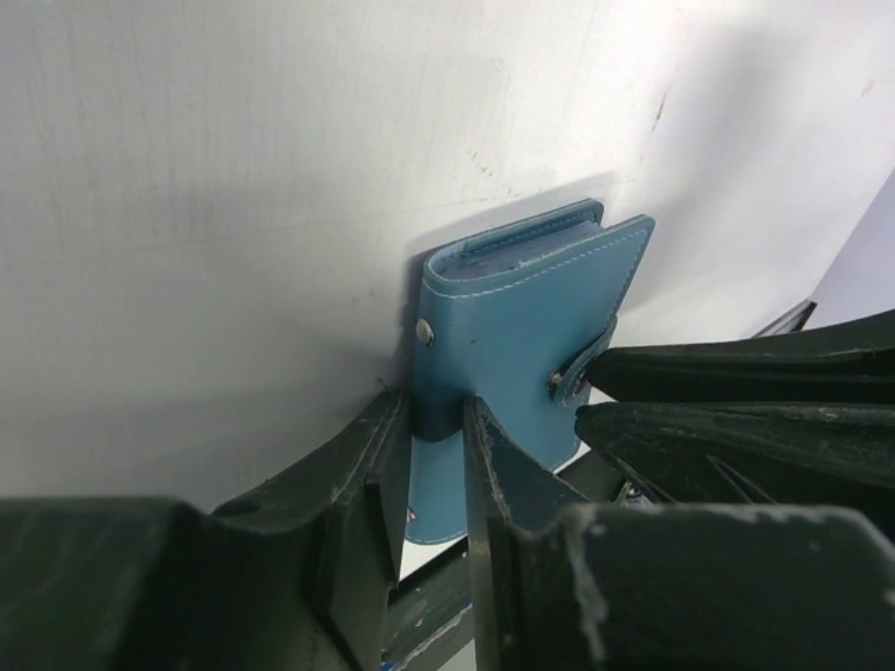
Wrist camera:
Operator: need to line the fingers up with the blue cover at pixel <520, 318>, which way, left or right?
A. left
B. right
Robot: B
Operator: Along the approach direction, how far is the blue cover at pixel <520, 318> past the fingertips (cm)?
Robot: 1.2 cm.
